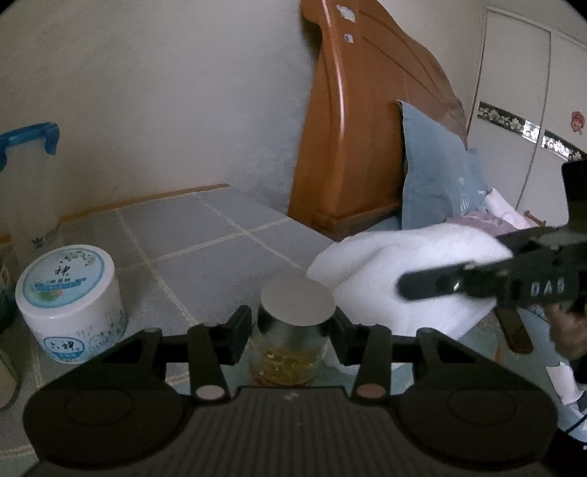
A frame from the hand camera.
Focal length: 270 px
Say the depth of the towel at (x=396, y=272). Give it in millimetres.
roughly 174 mm

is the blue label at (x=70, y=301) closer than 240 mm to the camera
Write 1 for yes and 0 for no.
1

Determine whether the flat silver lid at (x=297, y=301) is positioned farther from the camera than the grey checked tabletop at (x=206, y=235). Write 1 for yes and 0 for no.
0

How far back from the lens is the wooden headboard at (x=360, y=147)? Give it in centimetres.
roughly 49.7 cm

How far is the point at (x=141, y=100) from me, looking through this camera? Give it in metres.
roughly 0.331 m

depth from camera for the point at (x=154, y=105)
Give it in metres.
roughly 0.352 m

